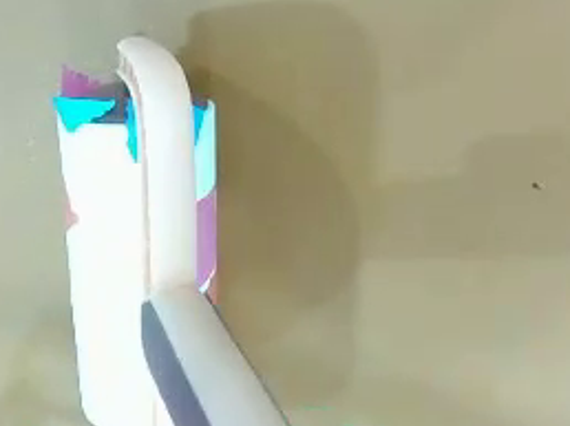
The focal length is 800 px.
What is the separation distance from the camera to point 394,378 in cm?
27.7

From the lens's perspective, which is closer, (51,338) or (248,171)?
(248,171)

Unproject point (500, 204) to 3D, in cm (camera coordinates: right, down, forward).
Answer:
(6.7, -0.3, 24.3)

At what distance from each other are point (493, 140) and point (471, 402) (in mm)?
95

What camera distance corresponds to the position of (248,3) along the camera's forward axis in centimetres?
24.4

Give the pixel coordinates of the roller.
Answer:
(135, 268)

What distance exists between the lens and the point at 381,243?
0.854ft

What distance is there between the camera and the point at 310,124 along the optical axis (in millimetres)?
253

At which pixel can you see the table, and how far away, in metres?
[566,1], 0.215 metres

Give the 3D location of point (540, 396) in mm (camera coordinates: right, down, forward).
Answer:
(88, 62, 263)

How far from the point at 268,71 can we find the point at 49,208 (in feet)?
0.345

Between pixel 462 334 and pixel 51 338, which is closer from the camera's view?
pixel 462 334

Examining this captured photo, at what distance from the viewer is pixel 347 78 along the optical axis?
24.4 cm

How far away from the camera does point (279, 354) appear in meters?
0.289

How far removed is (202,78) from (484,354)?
0.131 meters

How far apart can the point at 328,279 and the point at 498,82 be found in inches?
3.46

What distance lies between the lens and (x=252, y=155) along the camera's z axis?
0.262 meters

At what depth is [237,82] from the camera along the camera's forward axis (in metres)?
0.255

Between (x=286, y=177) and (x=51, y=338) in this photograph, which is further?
(x=51, y=338)
